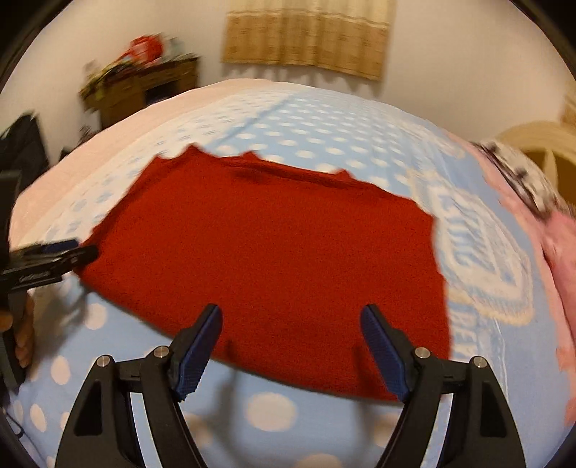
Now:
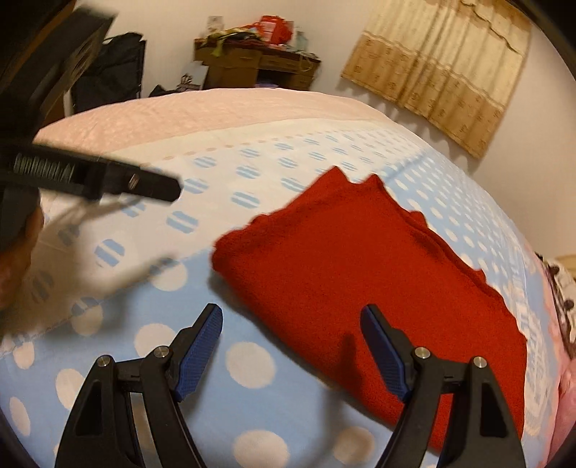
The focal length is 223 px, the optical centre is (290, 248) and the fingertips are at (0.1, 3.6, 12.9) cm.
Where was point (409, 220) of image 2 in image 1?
[228, 163]
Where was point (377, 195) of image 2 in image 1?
[196, 159]
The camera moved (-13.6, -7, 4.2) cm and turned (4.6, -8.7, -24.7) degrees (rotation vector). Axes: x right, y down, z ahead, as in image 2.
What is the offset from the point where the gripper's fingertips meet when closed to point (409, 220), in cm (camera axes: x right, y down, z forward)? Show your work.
In image 1: (228, 163)
Lens distortion: too large to triangulate
Depth ≈ 25.3 cm
Right of the camera ≈ 15.2 cm
Down from the camera ≈ -3.6 cm
From the fingertips = (right, down, depth) - fingertips = (15.2, -3.6, 25.3) - (0.1, 3.6, 12.9) = (15.1, -7.2, 12.4) cm
Between the fingers? no
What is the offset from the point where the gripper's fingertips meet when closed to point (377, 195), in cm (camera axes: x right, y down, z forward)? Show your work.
In image 1: (196, 159)
Lens distortion: too large to triangulate
Depth ≈ 26.0 cm
Right of the camera ≈ 11.0 cm
Down from the camera ≈ -6.7 cm
From the fingertips = (right, down, depth) - fingertips = (11.0, -6.7, 26.0) - (0.1, 3.6, 12.9) = (10.9, -10.3, 13.1) cm
Between the fingers? no
